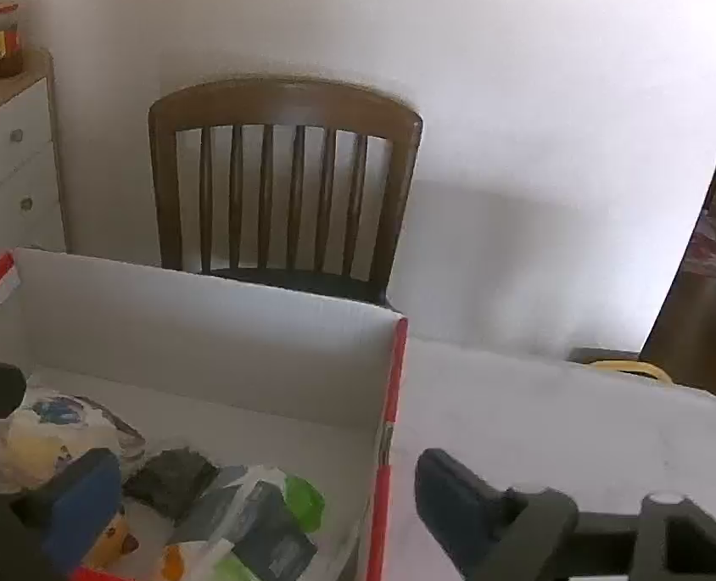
Question: I wonder if the point at (113, 237) is further away from the camera than the point at (245, 505).
A: Yes
B: No
Answer: A

Question: I wonder if the point at (482, 27) is further away from the camera than the point at (626, 459).
A: No
B: Yes
Answer: B

Question: I wonder if the point at (394, 359) is further away from the camera than the point at (313, 71).
A: Yes
B: No
Answer: B

Question: Give me the depth of the point at (371, 255).
A: 118.7 cm
B: 82.5 cm
Answer: A

Question: how far away is the point at (245, 505) from the point at (371, 255)
A: 89.8 cm
B: 47.8 cm
C: 168.8 cm
Answer: A

